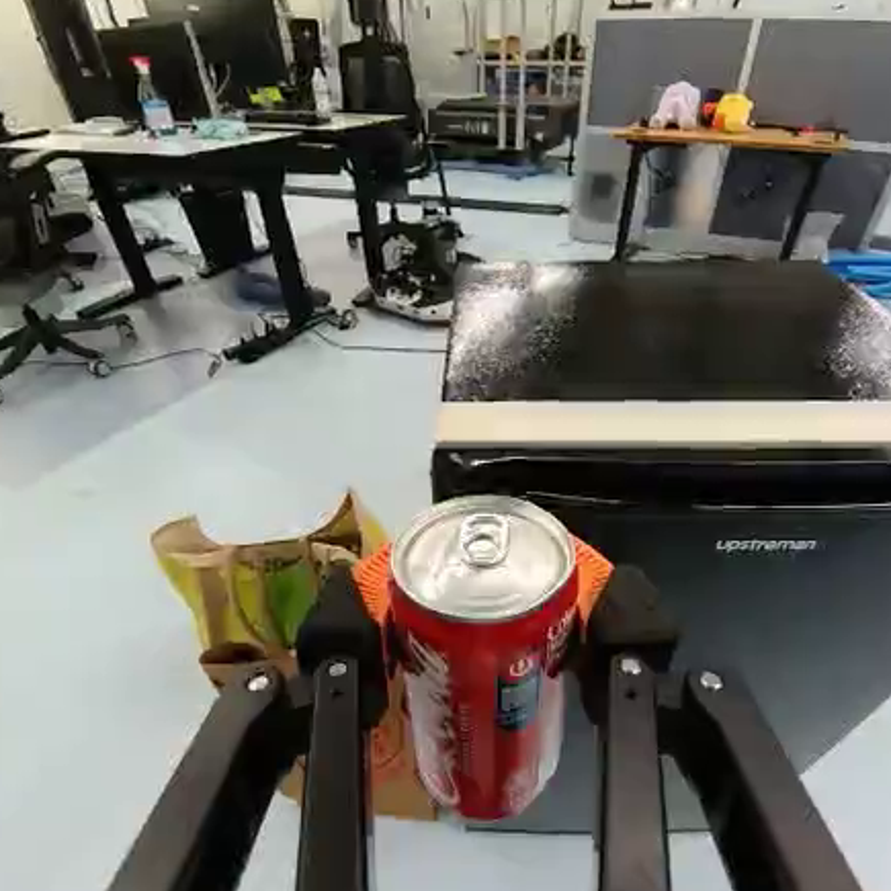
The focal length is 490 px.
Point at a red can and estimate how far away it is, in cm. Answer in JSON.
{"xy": [486, 584], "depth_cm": 13.9}
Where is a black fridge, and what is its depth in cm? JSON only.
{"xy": [826, 492], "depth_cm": 33.8}
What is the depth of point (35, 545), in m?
1.320
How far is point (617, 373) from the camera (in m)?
0.415
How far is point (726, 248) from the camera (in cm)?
295.8
